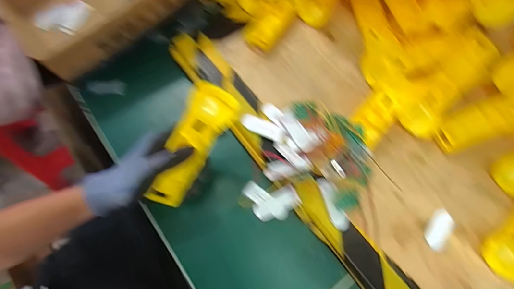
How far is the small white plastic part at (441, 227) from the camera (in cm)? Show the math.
Opposite edges: (448, 213), (429, 246)
Real span: about 4.7 cm
Apparent span = sqrt((448 - 429)^2 + (246 - 213)^2) = 38 px
Focal length: about 300 px
Distance from the camera = focal length * real span / apparent span = 300 * 4.7 / 38 = 37.1 cm
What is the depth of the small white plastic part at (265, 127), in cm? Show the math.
Opposite edges: (240, 118), (283, 136)
Real span: about 6.4 cm
Apparent span = sqrt((283 - 240)^2 + (136 - 118)^2) = 47 px
Distance from the camera = focal length * real span / apparent span = 300 * 6.4 / 47 = 40.9 cm
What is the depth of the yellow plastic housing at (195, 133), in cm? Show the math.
Opposite edges: (223, 89), (167, 205)
Real span: about 15.8 cm
Apparent span = sqrt((223 - 167)^2 + (205 - 89)^2) = 129 px
Distance from the camera = focal length * real span / apparent span = 300 * 15.8 / 129 = 36.7 cm
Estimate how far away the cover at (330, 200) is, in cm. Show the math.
Opposite edges: (321, 178), (344, 231)
Real span: about 7.1 cm
Apparent span = sqrt((344 - 321)^2 + (231 - 178)^2) = 58 px
Distance from the camera = focal length * real span / apparent span = 300 * 7.1 / 58 = 36.7 cm
